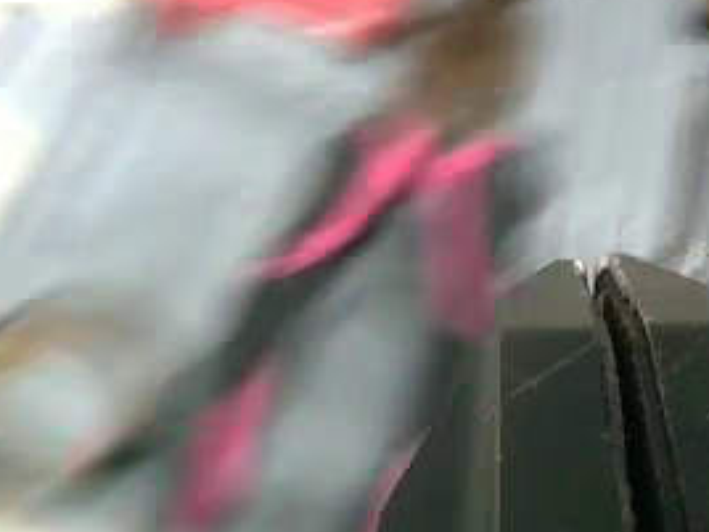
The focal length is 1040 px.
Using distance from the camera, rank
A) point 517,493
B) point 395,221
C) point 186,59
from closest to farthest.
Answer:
1. point 517,493
2. point 395,221
3. point 186,59

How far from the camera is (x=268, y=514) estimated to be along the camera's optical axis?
19.9 centimetres

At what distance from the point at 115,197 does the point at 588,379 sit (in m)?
0.190

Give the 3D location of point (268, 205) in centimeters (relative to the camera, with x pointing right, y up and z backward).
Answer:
(-1.8, 1.4, -23.9)

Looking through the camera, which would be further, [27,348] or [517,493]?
[27,348]

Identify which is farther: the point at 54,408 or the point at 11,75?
the point at 11,75

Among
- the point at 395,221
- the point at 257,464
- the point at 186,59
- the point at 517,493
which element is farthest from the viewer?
the point at 186,59

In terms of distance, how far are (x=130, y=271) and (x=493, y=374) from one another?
0.172 metres

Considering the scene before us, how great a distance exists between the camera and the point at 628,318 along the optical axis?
77mm

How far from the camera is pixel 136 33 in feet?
0.879

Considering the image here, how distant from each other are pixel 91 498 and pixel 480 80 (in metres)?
0.126

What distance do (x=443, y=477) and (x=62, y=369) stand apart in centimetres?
16.7

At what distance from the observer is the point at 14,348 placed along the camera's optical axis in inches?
8.82

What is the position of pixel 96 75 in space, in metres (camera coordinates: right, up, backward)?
(-0.061, 0.046, -0.259)

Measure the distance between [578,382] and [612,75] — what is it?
192 mm

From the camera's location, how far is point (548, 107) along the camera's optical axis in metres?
0.243

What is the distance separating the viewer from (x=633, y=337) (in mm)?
74

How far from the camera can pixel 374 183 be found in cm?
23.5

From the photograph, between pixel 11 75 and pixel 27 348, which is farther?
pixel 11 75

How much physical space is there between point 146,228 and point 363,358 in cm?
6.0

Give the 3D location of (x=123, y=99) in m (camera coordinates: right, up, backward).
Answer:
(-0.054, 0.040, -0.257)

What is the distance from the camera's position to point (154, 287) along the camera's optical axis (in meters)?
0.231

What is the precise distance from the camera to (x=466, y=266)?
22.4 cm
